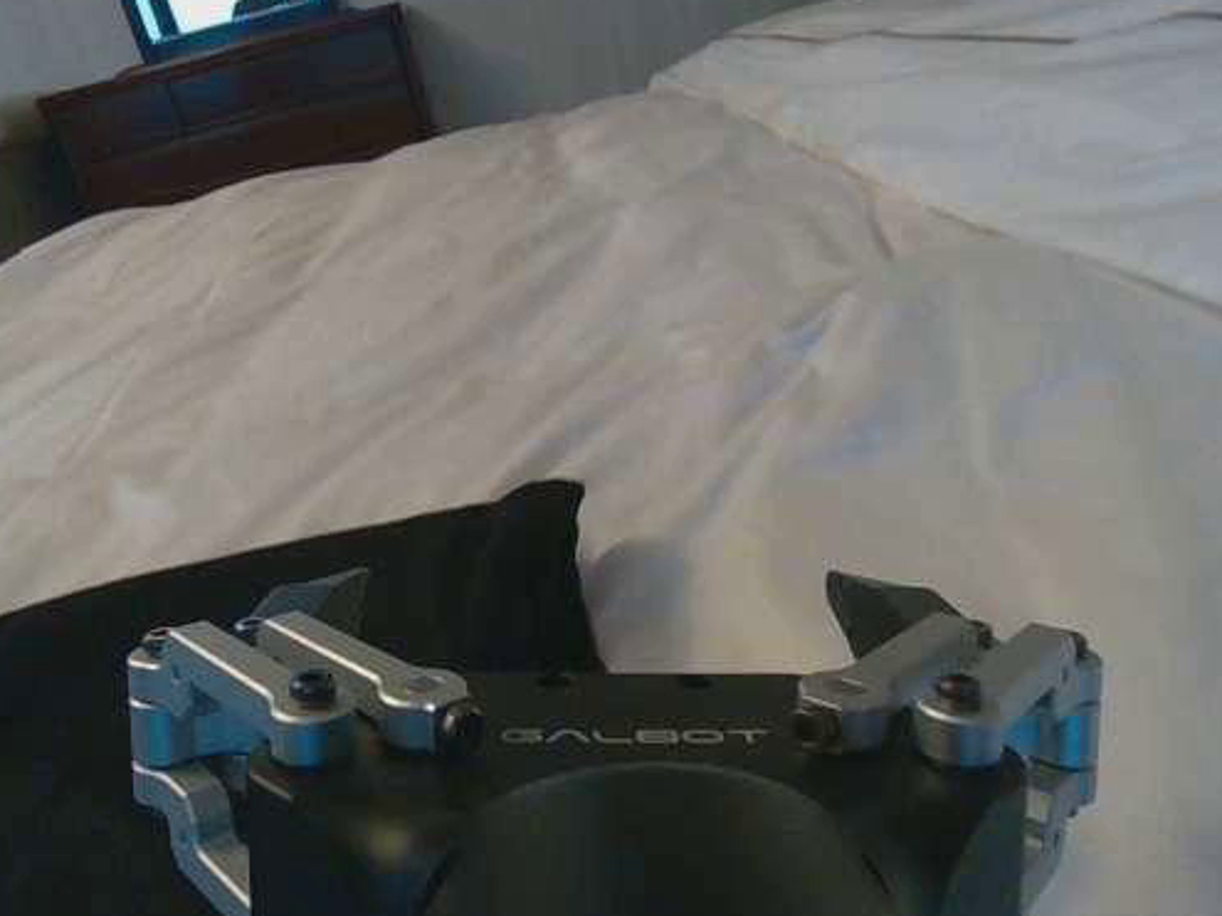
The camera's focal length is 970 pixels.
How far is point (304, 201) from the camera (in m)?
1.29
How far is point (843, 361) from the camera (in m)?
0.46
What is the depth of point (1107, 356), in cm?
41.7
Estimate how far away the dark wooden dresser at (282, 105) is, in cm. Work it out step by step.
True size ≈ 112.3 cm
Opposite edges: (67, 162), (415, 70)
Size in the image = √((415 − 67)² + (162 − 70)²) = 360 px
Distance from the camera = focal length × true size ÷ size in the image = 970 × 112.3 ÷ 360 = 302.6 cm
